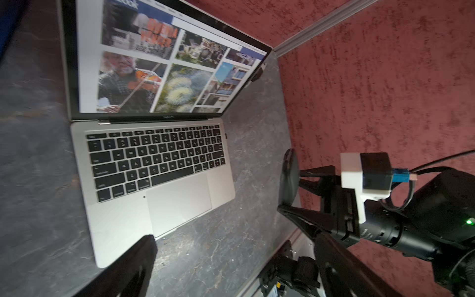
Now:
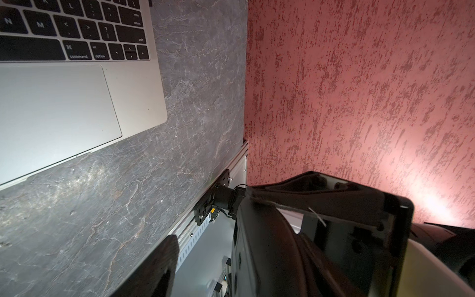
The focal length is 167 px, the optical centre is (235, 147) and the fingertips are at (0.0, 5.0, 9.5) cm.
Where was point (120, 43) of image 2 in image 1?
[213, 160]
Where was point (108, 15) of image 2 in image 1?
[209, 149]
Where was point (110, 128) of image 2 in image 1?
[206, 203]
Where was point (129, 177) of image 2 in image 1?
[213, 236]
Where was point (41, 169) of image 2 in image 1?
[179, 226]
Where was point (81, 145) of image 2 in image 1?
[194, 212]
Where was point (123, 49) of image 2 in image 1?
[214, 162]
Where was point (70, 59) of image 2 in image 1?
[195, 172]
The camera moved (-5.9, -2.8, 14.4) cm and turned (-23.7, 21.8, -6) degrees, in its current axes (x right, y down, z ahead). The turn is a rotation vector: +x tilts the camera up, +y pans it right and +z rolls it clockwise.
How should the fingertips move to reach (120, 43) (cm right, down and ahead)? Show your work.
In image 1: (213, 160)
Lens distortion: small, but non-square pixels can throw off triangulation
Depth by eye ≈ 20.8 cm
Right of the camera ≈ -14.4 cm
Down from the camera ≈ -12.2 cm
Offset = (right, down, depth) - fingertips = (-14.4, -12.2, 20.8) - (0.0, 5.0, 9.5) = (-14.4, -17.2, 11.3) cm
If I closed now, would that point be between the fingertips? no
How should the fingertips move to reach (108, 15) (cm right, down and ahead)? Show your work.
In image 1: (209, 149)
Lens distortion: small, but non-square pixels can throw off triangulation
Depth by eye ≈ 19.1 cm
Right of the camera ≈ -14.6 cm
Down from the camera ≈ -14.2 cm
Offset = (right, down, depth) - fingertips = (-14.6, -14.2, 19.1) - (0.0, 5.0, 9.5) = (-14.6, -19.2, 9.6) cm
If I closed now, would that point be between the fingertips? no
